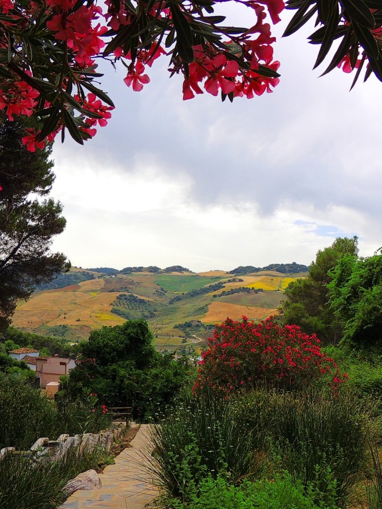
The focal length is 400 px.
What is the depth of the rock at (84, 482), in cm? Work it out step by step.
Endpoints: (62, 490), (101, 481)
Real size ≈ 38.6 cm
Size in the image = √((101 − 62)² + (490 − 481)²) = 40 px
Distance = focal length × real size / size in the image = 400 × 38.6 / 40 = 386.0 cm
